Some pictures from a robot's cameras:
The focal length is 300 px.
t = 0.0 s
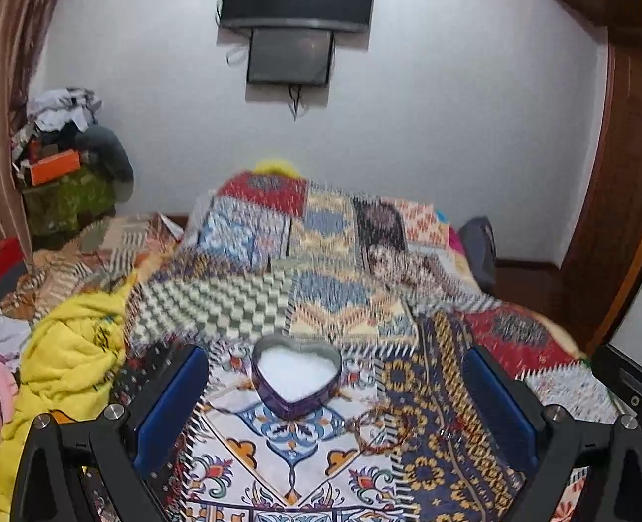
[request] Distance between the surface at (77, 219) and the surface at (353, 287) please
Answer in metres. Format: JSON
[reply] {"estimate_m": 1.216}
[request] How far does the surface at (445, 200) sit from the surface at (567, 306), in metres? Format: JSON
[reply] {"estimate_m": 1.141}
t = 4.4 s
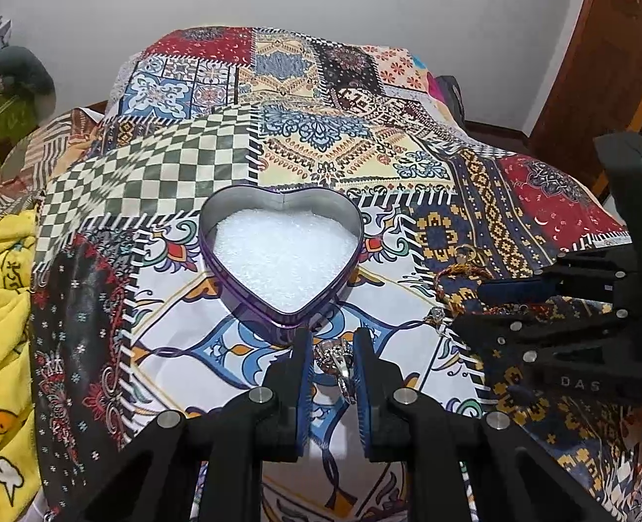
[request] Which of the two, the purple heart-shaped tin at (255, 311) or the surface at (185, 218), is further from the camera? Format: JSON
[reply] {"estimate": "surface at (185, 218)"}
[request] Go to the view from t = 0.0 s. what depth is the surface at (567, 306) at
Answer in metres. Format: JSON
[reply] {"estimate_m": 1.507}
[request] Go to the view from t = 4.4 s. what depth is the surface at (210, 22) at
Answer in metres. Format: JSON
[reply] {"estimate_m": 0.938}
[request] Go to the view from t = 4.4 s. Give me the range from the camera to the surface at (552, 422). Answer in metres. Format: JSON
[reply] {"estimate_m": 0.120}
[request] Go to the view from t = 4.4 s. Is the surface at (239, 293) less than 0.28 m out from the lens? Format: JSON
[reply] {"estimate": true}
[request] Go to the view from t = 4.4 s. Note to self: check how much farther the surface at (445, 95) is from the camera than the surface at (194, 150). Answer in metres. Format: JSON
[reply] {"estimate_m": 1.061}
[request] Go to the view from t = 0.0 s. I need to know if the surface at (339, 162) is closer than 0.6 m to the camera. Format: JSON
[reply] {"estimate": false}
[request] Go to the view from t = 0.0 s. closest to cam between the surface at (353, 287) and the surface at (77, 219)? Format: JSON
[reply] {"estimate": "surface at (353, 287)"}
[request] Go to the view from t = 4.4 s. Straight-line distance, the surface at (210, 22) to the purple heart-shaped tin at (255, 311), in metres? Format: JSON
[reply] {"estimate_m": 1.388}
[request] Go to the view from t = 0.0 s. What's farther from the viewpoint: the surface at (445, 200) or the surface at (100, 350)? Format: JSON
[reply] {"estimate": "surface at (445, 200)"}
